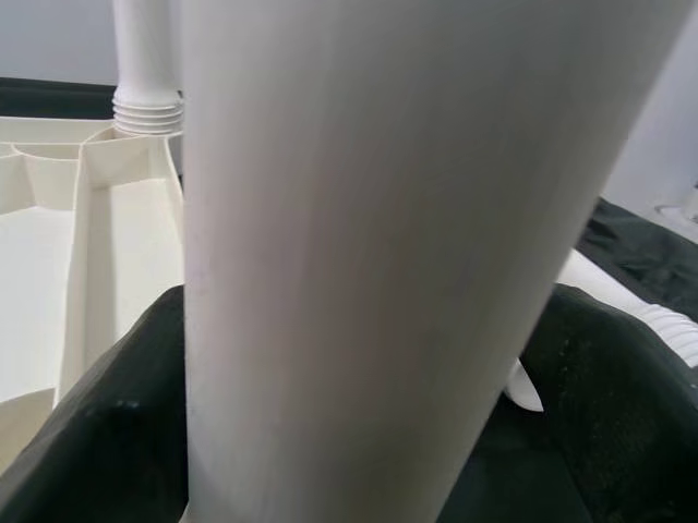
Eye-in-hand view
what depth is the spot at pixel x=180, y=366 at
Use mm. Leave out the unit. 60
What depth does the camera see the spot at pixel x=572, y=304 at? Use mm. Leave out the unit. 76
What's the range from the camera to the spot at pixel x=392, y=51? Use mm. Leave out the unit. 43
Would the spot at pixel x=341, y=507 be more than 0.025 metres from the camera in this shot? yes
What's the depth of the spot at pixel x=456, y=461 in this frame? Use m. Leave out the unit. 0.067
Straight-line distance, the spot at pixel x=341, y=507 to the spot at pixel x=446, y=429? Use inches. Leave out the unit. 0.7
